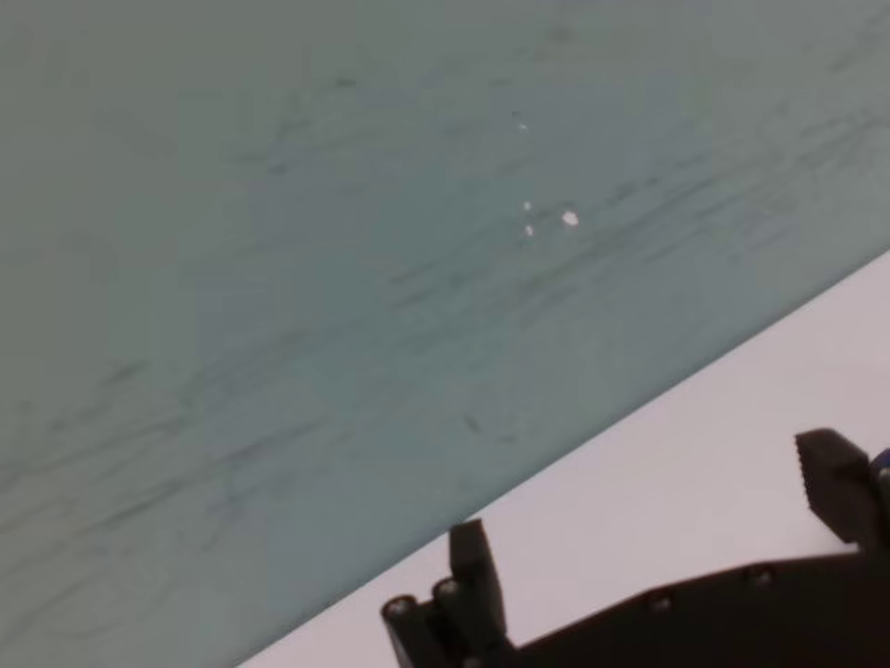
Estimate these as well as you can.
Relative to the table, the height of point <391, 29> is 25 cm.
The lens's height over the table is 23 cm.
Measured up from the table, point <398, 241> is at 16 cm.
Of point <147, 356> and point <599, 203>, point <147, 356> is higher.
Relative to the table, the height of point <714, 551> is 0 cm.
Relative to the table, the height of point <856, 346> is 0 cm.
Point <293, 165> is 22 cm above the table.
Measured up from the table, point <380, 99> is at 23 cm.
